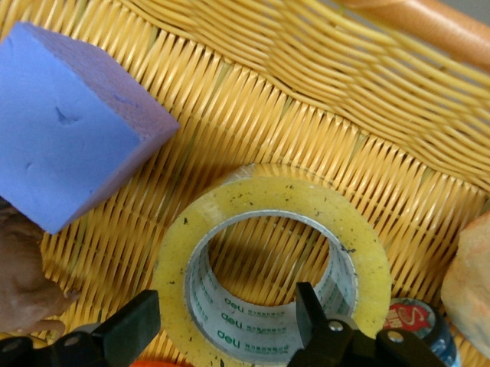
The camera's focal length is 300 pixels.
Question: Which is more near to the fingers, the small blue-labelled can or the brown basket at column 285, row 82?
Answer: the small blue-labelled can

Question: In the wrist camera image, does the gripper need to move up or down to point straight at the tape at column 218, row 329?
Answer: down

Question: what is distance of the tape at column 218, row 329 to the camera
Answer: 5.9 inches

